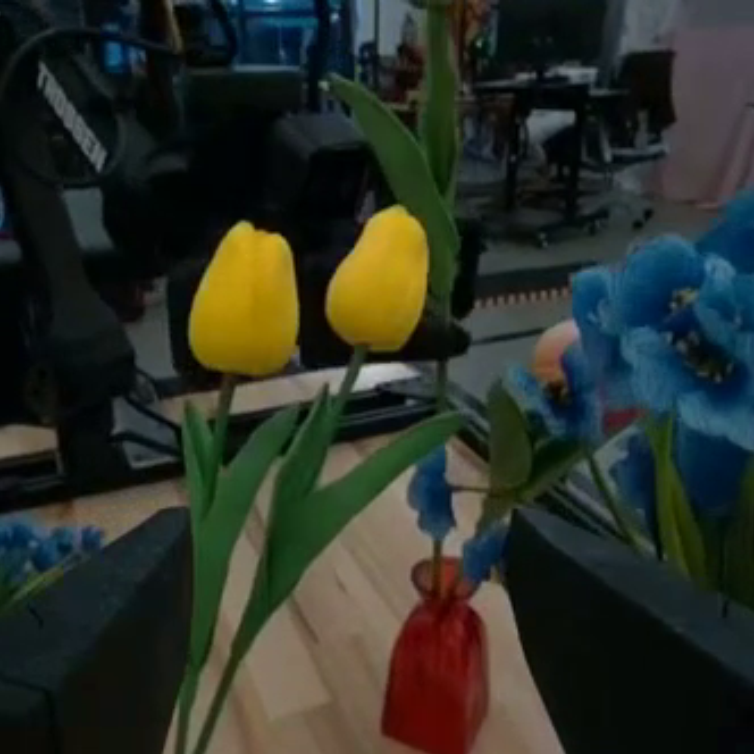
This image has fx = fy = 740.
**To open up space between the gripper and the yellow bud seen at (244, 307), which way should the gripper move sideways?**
right

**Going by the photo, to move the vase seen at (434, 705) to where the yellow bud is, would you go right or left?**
left

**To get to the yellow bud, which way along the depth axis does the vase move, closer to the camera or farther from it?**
closer

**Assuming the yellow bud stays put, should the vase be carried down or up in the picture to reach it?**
up

